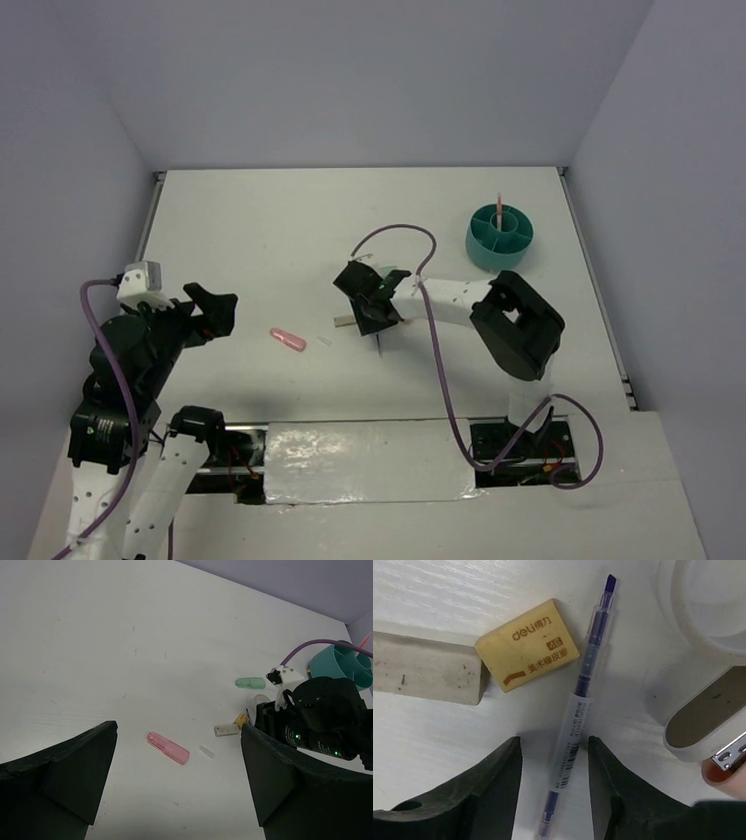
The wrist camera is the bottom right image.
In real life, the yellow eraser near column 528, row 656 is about 32 millimeters long.
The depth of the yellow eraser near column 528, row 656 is 120 millimeters.
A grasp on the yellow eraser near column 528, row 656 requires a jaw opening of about 23 millimeters.
